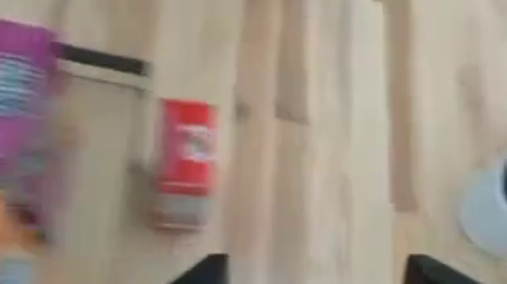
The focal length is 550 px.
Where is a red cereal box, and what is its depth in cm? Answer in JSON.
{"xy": [187, 130], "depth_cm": 40.7}
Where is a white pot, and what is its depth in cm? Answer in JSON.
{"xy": [499, 232], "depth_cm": 55.5}
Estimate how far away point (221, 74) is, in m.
0.581
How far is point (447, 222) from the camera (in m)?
0.586
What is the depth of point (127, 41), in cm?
56.8
